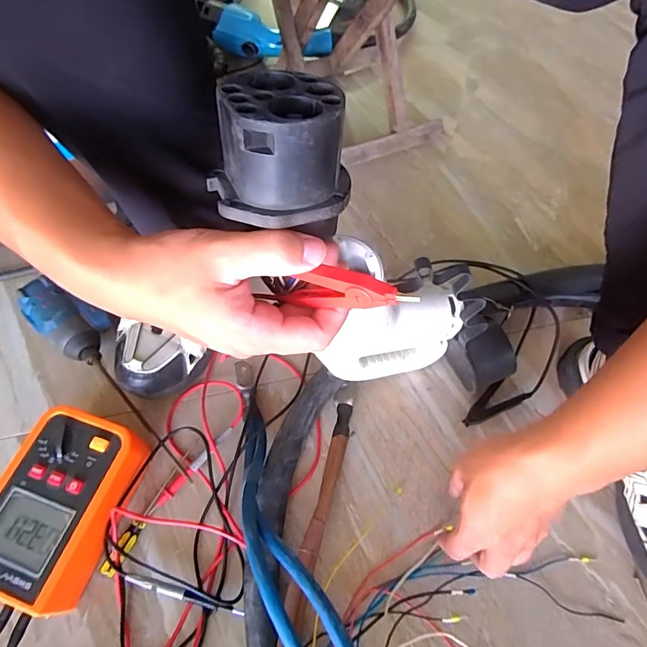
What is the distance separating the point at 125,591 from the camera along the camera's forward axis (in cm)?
41.2

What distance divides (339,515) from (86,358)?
0.324 m

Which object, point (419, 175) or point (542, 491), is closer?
point (542, 491)

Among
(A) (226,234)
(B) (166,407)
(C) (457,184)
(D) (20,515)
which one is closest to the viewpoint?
(A) (226,234)

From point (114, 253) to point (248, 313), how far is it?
7.6 centimetres

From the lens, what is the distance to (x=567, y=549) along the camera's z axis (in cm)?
42.9

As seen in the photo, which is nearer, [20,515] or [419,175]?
[20,515]

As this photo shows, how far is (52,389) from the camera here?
512 mm

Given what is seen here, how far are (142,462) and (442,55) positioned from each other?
860 mm

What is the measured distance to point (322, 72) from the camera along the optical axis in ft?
2.560

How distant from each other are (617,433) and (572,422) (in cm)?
2.5

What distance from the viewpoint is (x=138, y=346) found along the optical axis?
0.468m

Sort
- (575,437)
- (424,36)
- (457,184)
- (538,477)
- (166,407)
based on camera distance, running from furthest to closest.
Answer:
(424,36)
(457,184)
(166,407)
(538,477)
(575,437)

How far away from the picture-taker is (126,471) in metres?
0.424

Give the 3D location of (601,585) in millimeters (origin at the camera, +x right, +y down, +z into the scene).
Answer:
(260, 245, 413)

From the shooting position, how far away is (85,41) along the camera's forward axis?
0.763 ft

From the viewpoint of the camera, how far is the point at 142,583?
0.399m

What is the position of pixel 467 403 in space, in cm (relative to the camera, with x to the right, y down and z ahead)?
(16.0, 8.9, 49.1)

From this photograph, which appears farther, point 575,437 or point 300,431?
point 300,431

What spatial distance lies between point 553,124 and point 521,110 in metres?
0.058

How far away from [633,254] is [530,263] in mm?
295

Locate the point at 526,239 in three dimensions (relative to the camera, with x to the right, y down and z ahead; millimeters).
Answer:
(279, -115, 608)

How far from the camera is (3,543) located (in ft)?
1.254
